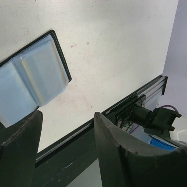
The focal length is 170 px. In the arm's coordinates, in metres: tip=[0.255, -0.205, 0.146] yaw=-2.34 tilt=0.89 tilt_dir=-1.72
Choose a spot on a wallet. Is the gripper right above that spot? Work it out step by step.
Wallet: at (11, 88)
Where the gripper would land: (3, 80)
Gap right in the image ≈ 0.008 m
Gap up in the image ≈ -0.014 m
Image right, in the arm's axes = (cos(yaw), sin(yaw)) = (cos(-2.34), sin(-2.34)) = (-0.696, -0.718)
Image up, in the arm's axes = (-sin(yaw), cos(yaw)) = (0.718, -0.696)
Move = gap right × image right + gap up × image up = 0.008 × (-0.696, -0.718) + (-0.014) × (0.718, -0.696) = (-0.016, 0.004) m
Goal = tip + move = (0.255, -0.205) + (-0.016, 0.004) = (0.239, -0.201) m
Distance to move = √((-0.016)² + 0.004²) = 0.016 m
Lined up (within 0.02 m)? 0.016 < 0.02, so yes
